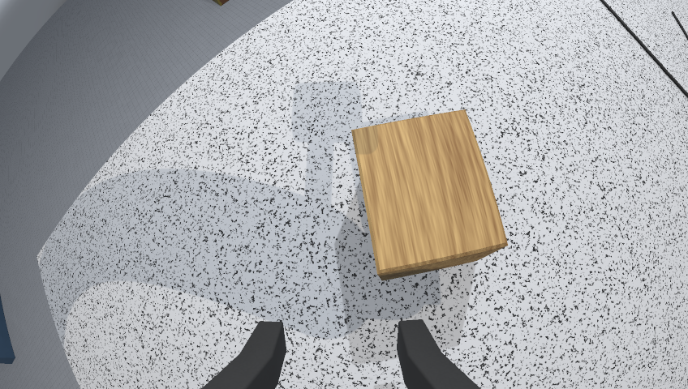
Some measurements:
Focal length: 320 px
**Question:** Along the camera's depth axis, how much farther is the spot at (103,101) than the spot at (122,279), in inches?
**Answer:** around 43.4 inches

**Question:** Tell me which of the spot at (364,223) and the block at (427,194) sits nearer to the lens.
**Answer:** the block at (427,194)

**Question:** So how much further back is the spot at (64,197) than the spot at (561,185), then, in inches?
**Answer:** around 38.3 inches

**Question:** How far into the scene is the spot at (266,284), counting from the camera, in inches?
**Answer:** around 6.5 inches

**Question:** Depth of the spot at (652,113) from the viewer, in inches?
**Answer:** around 6.2 inches

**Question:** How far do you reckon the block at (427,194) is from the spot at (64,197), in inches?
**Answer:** around 67.9 inches

